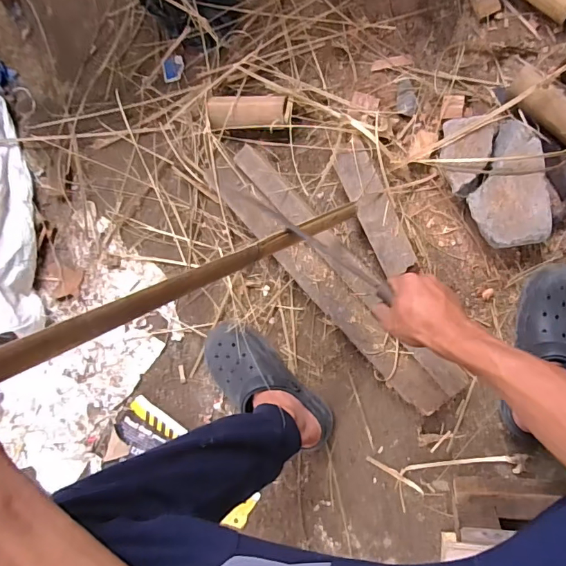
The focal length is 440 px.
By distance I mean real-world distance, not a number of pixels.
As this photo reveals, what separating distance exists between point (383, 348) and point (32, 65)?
855mm

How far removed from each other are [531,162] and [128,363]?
797 millimetres

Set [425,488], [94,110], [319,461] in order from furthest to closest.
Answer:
[94,110], [319,461], [425,488]

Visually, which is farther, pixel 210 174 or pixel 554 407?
pixel 210 174

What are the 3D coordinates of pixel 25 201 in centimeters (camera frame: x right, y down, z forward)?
(-47.9, -15.3, 91.8)

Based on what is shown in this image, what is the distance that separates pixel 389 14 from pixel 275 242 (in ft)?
1.58

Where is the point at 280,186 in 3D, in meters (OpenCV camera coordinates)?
(0.001, -0.160, 0.748)

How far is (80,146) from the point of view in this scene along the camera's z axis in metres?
0.91

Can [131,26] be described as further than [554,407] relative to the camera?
Yes

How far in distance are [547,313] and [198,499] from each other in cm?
53.5

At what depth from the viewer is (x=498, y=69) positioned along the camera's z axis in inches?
27.18

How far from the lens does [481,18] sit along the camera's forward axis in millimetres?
696

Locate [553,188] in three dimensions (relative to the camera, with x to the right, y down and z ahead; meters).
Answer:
(0.432, -0.150, 0.653)

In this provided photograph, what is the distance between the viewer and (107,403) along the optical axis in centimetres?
93.5

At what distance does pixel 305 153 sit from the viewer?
2.580 feet

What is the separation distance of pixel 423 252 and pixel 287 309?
0.27 metres

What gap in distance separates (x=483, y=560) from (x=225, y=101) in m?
0.75

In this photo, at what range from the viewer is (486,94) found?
0.69 metres

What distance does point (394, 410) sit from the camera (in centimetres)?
75.0

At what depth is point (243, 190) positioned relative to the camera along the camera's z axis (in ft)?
2.57

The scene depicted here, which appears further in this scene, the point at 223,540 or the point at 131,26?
the point at 131,26

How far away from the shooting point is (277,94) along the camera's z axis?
0.77 metres

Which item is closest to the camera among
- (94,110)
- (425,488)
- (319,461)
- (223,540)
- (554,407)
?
(554,407)
